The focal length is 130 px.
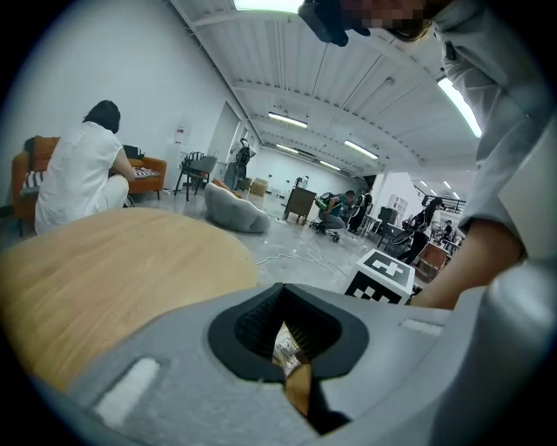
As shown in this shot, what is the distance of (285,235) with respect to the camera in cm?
191.8

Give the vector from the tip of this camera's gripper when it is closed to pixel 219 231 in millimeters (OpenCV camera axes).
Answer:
(-202, -17, 290)

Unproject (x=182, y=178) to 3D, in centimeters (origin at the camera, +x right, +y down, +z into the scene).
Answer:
(-193.6, -83.0, 219.7)

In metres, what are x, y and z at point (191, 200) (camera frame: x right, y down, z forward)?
(-1.448, -0.315, 1.918)

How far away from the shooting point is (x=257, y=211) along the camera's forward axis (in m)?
1.444

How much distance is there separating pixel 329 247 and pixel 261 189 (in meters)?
3.556

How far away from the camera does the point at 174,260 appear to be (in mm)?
214

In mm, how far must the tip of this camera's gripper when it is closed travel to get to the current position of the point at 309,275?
1164

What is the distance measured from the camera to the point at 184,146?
1.875 metres

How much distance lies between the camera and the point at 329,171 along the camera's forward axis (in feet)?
15.868

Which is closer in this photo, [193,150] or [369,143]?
[193,150]

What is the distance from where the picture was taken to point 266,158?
466.9 centimetres

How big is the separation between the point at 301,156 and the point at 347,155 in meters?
1.781

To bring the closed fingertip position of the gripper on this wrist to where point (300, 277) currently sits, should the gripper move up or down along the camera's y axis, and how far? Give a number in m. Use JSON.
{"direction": "down", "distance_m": 0.445}

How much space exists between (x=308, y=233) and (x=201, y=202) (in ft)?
6.522

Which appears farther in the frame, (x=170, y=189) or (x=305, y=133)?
(x=305, y=133)

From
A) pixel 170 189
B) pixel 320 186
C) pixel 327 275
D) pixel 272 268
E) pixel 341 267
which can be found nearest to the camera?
pixel 272 268

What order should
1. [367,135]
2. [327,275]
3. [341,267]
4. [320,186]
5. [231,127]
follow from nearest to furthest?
[327,275] → [341,267] → [367,135] → [231,127] → [320,186]

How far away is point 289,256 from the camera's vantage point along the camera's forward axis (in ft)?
4.510

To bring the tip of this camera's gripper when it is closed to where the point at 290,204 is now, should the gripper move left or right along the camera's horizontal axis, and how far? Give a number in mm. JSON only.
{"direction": "right", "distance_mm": 208}

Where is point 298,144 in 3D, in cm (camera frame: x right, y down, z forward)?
(71.6, -287.9, 456.8)

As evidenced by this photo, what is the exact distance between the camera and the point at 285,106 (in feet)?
9.903

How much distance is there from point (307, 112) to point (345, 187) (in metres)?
3.217

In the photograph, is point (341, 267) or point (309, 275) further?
point (341, 267)

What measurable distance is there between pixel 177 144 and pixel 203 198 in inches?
43.15

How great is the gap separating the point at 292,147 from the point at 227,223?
4344 millimetres

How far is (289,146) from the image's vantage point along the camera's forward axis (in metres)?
4.594
